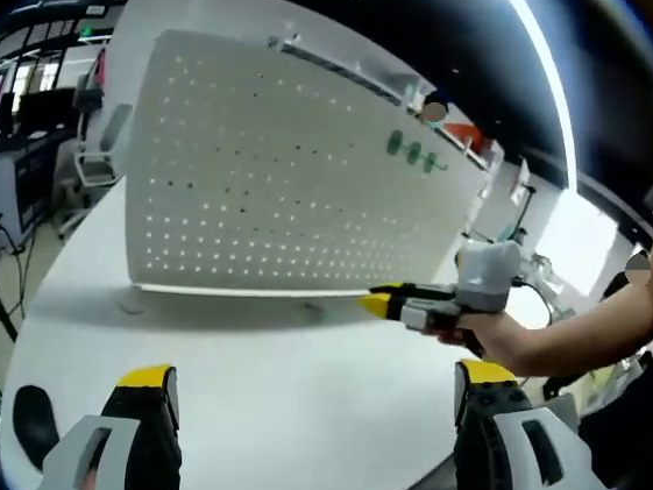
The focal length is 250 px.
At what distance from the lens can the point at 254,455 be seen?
0.179 metres

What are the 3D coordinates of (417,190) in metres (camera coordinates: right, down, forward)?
(0.177, -0.106, 0.451)

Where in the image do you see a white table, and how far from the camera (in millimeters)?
(286, 409), 247 millimeters

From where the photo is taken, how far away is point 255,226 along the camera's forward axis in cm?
34.7

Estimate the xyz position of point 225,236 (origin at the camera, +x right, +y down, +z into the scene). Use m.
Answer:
(-0.144, -0.012, 0.334)

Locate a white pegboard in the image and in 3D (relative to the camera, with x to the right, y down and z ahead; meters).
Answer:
[275,187], at (-0.070, -0.079, 0.329)

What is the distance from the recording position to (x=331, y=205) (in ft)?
1.261

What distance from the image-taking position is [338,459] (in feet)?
0.665

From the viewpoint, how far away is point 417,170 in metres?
0.425

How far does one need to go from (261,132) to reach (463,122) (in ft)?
14.833

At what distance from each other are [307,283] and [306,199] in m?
0.166

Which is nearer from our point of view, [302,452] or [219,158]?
[302,452]

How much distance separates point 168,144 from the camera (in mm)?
234

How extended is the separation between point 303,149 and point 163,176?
7.37 inches

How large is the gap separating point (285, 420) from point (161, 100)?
1.313ft

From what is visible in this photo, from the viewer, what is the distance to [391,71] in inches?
104.25

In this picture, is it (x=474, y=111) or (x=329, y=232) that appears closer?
(x=329, y=232)

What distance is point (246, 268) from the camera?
377 millimetres

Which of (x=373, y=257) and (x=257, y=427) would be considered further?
(x=373, y=257)
